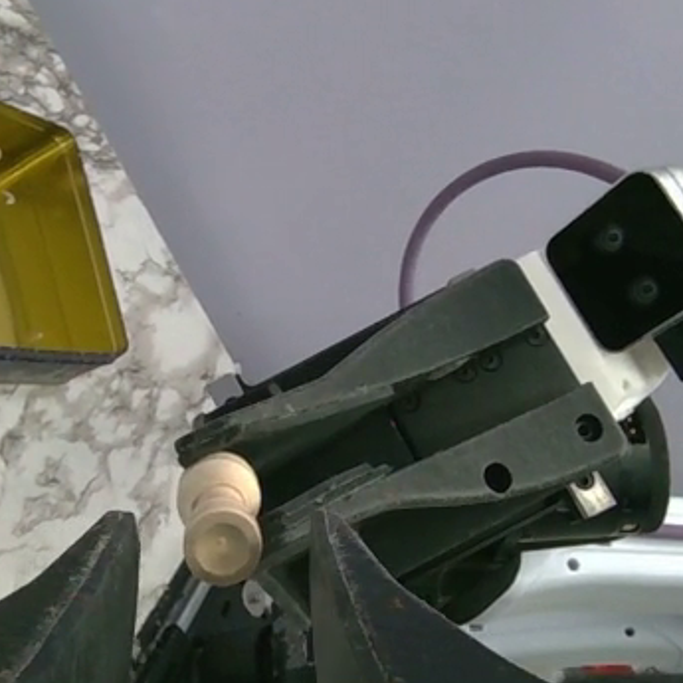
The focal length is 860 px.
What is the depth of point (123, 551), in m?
0.121
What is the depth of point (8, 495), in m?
0.523
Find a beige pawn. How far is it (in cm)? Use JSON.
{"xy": [216, 484], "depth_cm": 16.2}
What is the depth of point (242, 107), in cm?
72.8
